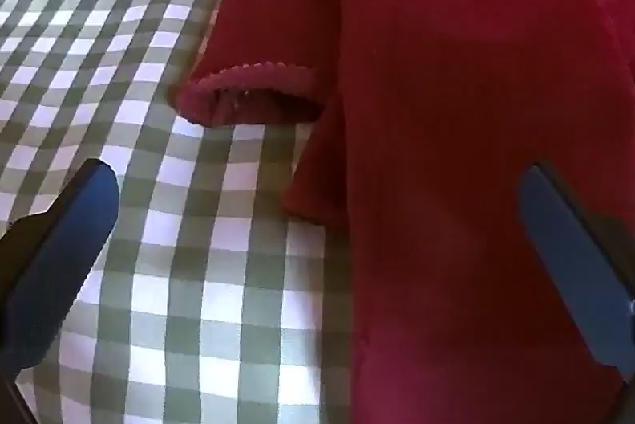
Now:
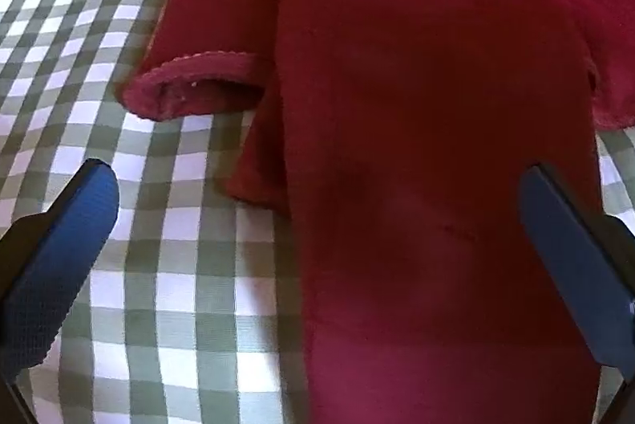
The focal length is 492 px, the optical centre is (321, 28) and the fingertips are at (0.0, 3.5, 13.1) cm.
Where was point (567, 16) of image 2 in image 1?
[619, 56]
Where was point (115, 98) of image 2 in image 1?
[165, 100]
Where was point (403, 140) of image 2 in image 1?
[464, 167]
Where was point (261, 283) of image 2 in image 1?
[310, 297]
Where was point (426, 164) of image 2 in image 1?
[486, 191]
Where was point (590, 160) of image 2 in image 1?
out of view
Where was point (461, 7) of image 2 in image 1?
[519, 37]
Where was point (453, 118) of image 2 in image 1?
[512, 148]
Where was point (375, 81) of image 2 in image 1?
[438, 106]
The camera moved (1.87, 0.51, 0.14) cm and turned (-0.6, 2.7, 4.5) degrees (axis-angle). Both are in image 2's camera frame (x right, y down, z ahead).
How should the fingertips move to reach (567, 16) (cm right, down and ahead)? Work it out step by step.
Match in image 1: (619, 56)
Lens distortion: too large to triangulate
Depth: about 21.1 cm
Right of the camera: about 11.6 cm
Down from the camera: about -0.6 cm
From the fingertips = (right, down, depth) - fingertips = (11.6, -0.6, 21.1) - (0.0, 3.5, 13.1) = (11.6, -4.1, 8.0) cm
Is that point where the fingertips would close? no
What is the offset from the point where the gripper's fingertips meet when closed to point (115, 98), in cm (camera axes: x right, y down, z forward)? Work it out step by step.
Match in image 1: (165, 100)
Lens distortion: too large to triangulate
Depth: about 25.6 cm
Right of the camera: about -11.5 cm
Down from the camera: about 3.9 cm
From the fingertips = (right, down, depth) - fingertips = (-11.5, 3.9, 25.6) - (0.0, 3.5, 13.1) = (-11.5, 0.4, 12.5) cm
Is that point where the fingertips would close? no
